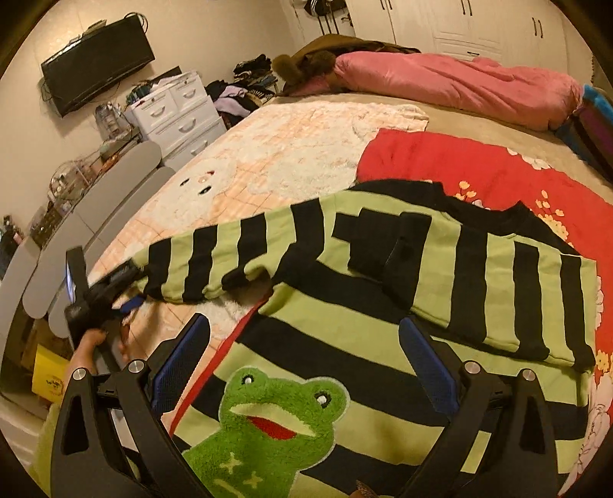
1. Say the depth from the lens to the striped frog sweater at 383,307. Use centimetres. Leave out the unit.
22.1
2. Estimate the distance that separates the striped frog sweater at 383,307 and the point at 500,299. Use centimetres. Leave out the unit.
13.9
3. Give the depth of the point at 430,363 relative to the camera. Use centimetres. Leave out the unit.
7.4
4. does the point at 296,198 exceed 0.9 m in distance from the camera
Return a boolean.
False
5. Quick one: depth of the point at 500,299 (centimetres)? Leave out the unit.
18.5
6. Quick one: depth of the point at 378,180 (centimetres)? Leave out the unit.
31.8
